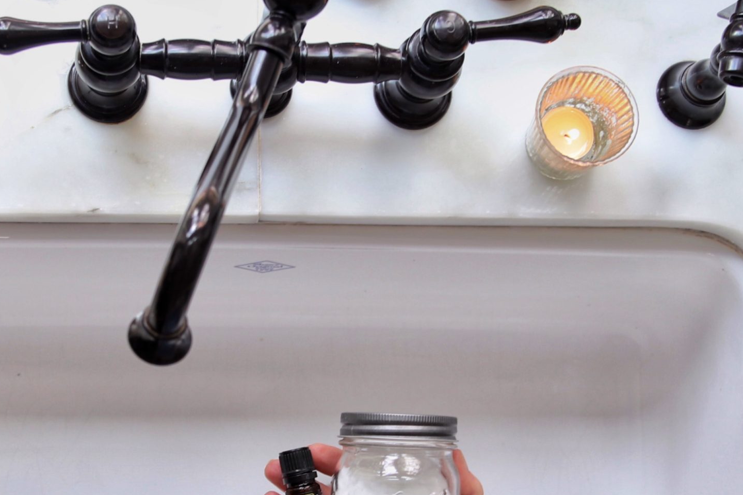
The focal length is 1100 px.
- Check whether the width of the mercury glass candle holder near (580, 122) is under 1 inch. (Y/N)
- N
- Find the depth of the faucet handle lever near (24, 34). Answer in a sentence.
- The depth at the faucet handle lever near (24, 34) is 26.9 inches.
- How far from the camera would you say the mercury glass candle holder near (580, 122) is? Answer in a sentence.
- Looking through the camera, the mercury glass candle holder near (580, 122) is about 30.9 inches away.
